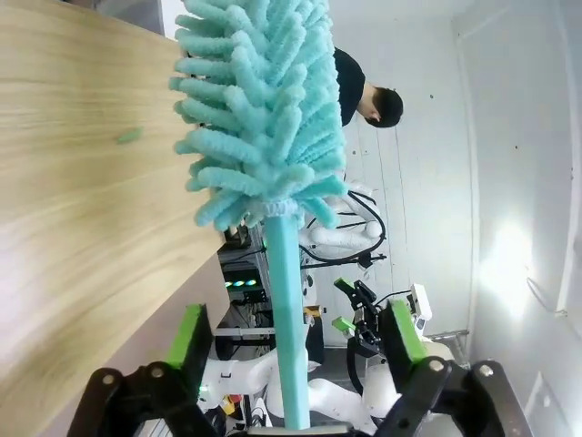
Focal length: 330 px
camera-to-spot at <541, 388> distance:
1.78 meters
camera-to-spot at <380, 204> distance:
3.29 meters
camera-to-spot at <468, 312> distance:
3.40 meters
camera-to-spot at <204, 28> distance:
0.13 meters
camera-to-spot at <543, 379> distance:
1.77 meters
camera-to-spot at <427, 229> distance:
3.24 meters
viewer distance to the spot at <494, 121>:
2.24 meters
range the spot at <427, 229> to the spot at <204, 28>:
3.43 meters
